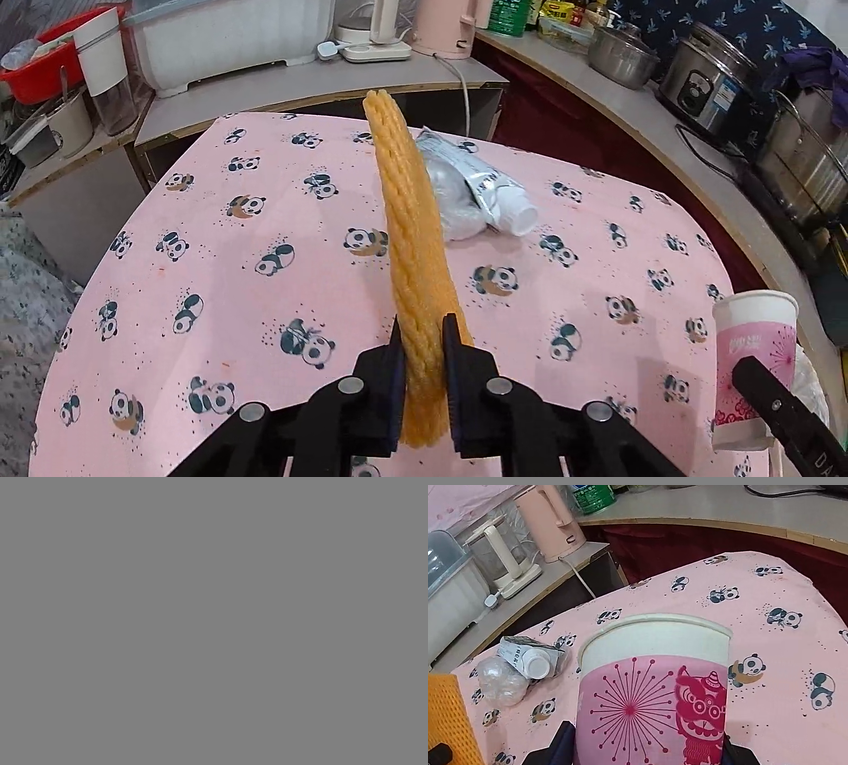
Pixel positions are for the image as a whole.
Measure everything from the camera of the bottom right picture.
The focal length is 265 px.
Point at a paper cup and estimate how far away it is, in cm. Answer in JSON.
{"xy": [653, 728], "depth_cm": 9.2}
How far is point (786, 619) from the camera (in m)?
0.233
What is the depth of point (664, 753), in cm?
8.8
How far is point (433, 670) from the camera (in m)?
0.598
